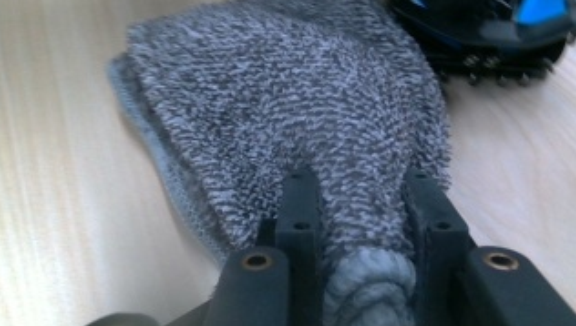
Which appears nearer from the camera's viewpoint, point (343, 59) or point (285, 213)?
point (285, 213)

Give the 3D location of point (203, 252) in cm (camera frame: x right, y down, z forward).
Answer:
(-2.7, 2.9, 13.1)

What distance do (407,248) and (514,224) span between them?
2.52 inches

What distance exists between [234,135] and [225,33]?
3.6 cm

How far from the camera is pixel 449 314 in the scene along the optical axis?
0.071 m

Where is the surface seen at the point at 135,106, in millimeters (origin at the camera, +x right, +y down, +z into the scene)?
(-50, -18, 135)

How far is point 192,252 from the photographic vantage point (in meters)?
0.132

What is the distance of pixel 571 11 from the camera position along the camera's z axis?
0.400 feet

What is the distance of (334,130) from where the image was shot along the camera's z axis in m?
0.094

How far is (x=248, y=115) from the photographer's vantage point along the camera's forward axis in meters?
0.104

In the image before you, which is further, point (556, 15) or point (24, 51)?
point (24, 51)

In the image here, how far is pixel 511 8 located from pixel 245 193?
11.5cm

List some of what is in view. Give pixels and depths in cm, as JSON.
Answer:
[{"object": "grey terry cloth", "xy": [283, 93], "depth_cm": 10.3}, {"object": "car", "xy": [493, 2], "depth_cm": 13.4}]

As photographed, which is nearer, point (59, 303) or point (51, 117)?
point (59, 303)

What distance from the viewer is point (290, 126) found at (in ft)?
0.325

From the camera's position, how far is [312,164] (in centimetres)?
9.2

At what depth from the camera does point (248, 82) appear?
109mm

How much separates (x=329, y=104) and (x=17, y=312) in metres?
0.118
